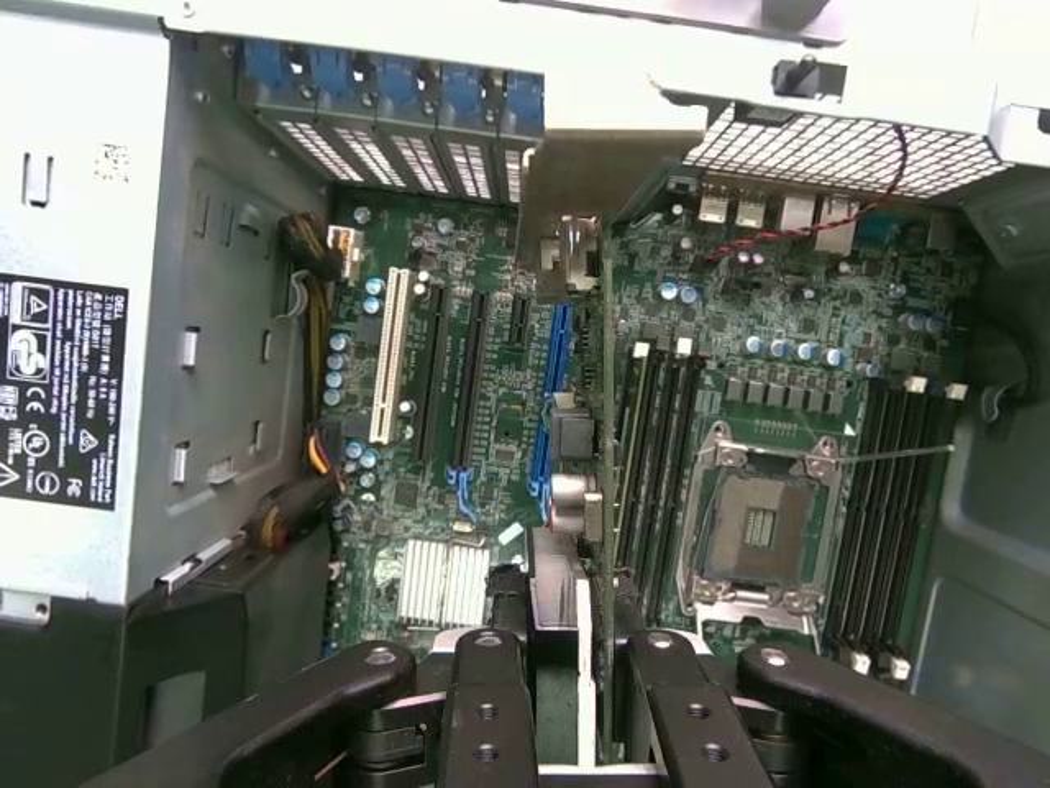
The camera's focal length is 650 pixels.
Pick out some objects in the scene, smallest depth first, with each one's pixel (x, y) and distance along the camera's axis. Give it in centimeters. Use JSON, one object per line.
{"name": "blue plastic latch", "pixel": [328, 68], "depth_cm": 19.6}
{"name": "blue plastic latch", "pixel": [396, 77], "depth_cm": 19.7}
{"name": "blue plastic latch", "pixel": [263, 59], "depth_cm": 19.7}
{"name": "blue plastic latch", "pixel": [461, 91], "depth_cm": 19.8}
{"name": "blue plastic latch", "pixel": [524, 99], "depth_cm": 19.9}
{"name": "white expansion slot", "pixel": [399, 281], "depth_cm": 30.8}
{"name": "blue expansion slot", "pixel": [560, 340], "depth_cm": 31.7}
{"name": "black memory slot", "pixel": [437, 337], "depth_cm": 32.0}
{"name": "black memory slot", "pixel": [473, 353], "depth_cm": 32.0}
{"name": "black memory slot", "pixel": [901, 470], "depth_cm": 32.0}
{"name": "black memory slot", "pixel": [939, 422], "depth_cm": 32.1}
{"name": "black memory slot", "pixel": [639, 440], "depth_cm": 32.3}
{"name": "black memory slot", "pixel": [658, 440], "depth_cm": 32.3}
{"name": "green computer motherboard", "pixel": [763, 406], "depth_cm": 32.4}
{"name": "black memory slot", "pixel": [873, 526], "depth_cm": 32.5}
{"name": "black memory slot", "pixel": [673, 486], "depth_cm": 32.6}
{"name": "black memory slot", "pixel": [842, 601], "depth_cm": 33.1}

